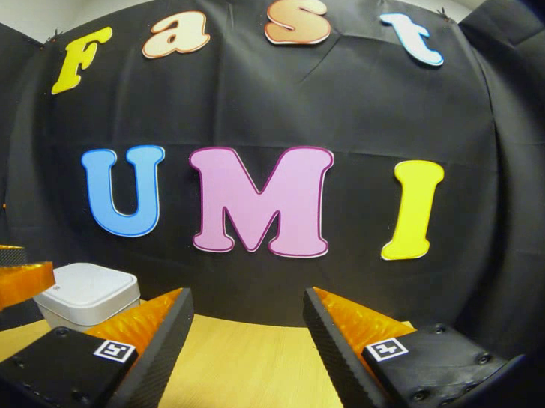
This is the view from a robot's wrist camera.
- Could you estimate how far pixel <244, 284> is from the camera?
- 68.1 centimeters
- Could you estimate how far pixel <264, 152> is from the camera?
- 60.4 centimeters
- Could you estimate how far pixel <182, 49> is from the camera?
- 58.5 centimeters
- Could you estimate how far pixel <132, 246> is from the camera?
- 68.8 centimeters
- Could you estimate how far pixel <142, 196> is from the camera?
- 63.6 centimeters
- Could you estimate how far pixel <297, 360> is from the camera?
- 56.6 centimeters
